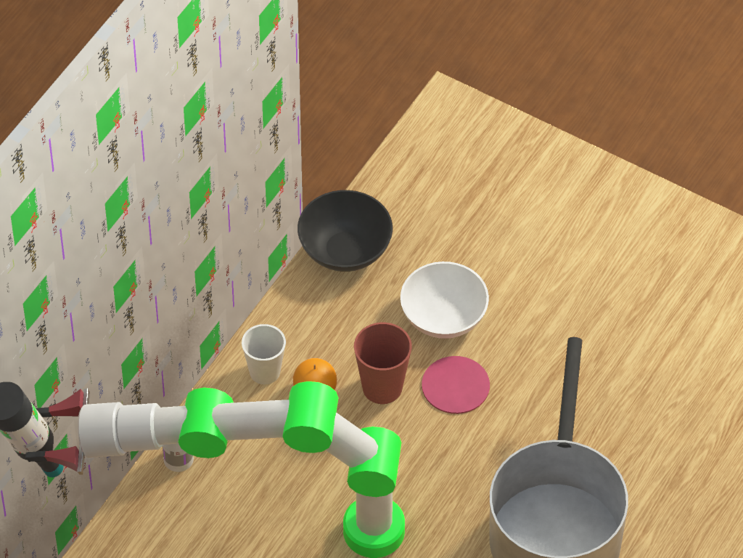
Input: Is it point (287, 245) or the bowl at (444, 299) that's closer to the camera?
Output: The bowl at (444, 299).
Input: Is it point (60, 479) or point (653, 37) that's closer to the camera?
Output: Point (60, 479).
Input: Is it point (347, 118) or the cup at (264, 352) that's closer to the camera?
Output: The cup at (264, 352).
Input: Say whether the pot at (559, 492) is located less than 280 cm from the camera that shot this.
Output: No.
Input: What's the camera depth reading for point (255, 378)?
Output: Approx. 516 cm.
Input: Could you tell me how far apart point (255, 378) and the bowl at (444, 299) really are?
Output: Approx. 33 cm.
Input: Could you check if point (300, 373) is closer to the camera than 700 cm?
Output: Yes.
